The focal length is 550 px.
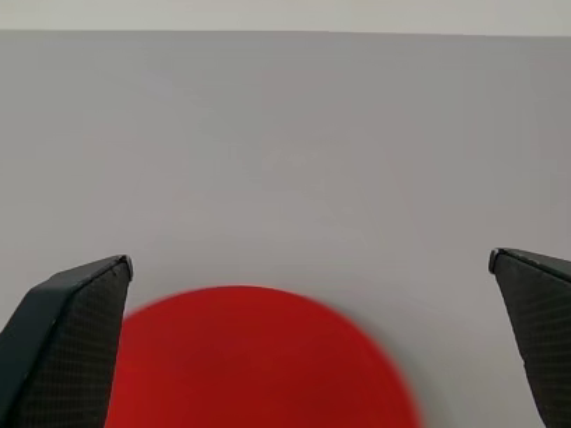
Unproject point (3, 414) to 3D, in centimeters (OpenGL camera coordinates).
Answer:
(-3.0, -2.1, -5.6)

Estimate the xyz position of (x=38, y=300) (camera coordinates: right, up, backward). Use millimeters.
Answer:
(-34, -12, -74)

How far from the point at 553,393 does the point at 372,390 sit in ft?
0.359

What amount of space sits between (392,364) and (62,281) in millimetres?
142

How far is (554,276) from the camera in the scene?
85 mm

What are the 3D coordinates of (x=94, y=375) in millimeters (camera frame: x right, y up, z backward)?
(-29, -24, -80)

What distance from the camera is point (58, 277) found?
0.277 ft

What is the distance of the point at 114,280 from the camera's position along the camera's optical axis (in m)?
0.092

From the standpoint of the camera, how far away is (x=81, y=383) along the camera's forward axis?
0.074m

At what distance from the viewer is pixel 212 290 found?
0.227 m

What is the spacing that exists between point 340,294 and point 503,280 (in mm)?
138

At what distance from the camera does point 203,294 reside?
22.5 centimetres

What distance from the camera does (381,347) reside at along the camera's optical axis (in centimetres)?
21.4

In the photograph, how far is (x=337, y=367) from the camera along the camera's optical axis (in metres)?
0.196

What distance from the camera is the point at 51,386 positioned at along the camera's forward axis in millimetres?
65
